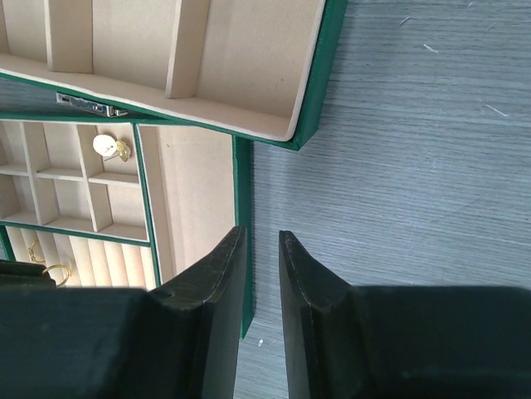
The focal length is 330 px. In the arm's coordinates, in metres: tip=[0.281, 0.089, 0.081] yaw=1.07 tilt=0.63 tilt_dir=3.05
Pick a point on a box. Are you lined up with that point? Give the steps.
Box: at (241, 68)
Spot straight below the gripper: (291, 196)
Offset right in the image: about -0.031 m
Offset up in the image: about 0.078 m
Image right, in the arm's axes = (cos(yaw), sin(yaw)) = (cos(1.07), sin(1.07)) = (0.480, 0.877)
Image up, in the arm's axes = (-sin(yaw), cos(yaw)) = (-0.877, 0.480)
Move = offset right * image right + offset up * image up = -0.031 * (0.480, 0.877) + 0.078 * (-0.877, 0.480) = (-0.083, 0.010) m
Target = tip + move = (0.281, 0.089) + (-0.083, 0.010) = (0.198, 0.099) m
Distance to move = sqrt((-0.083)^2 + 0.010^2) = 0.084 m
Lined up (within 0.02 m)? 0.084 >= 0.02, so no
